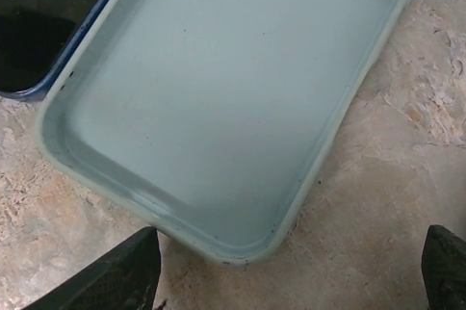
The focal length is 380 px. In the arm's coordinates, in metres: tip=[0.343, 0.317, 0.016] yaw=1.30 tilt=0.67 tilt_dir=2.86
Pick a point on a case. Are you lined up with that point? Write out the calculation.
Case: pixel (233, 62)
Spot straight below the gripper: (292, 243)
Offset right in the image ~ -0.018 m
Offset up in the image ~ 0.052 m
Image right, in the arm's axes = (cos(yaw), sin(yaw)) = (cos(1.30), sin(1.30)) = (0.267, 0.964)
Image up, in the arm's axes = (-sin(yaw), cos(yaw)) = (-0.964, 0.267)
Move = offset right * image right + offset up * image up = -0.018 * (0.267, 0.964) + 0.052 * (-0.964, 0.267) = (-0.055, -0.003) m
New position = tip + move = (0.343, 0.317) + (-0.055, -0.003) = (0.288, 0.314) m
Distance to move = sqrt((-0.055)**2 + (-0.003)**2) = 0.055 m
Lined up (within 0.02 m)? 0.055 >= 0.02, so no
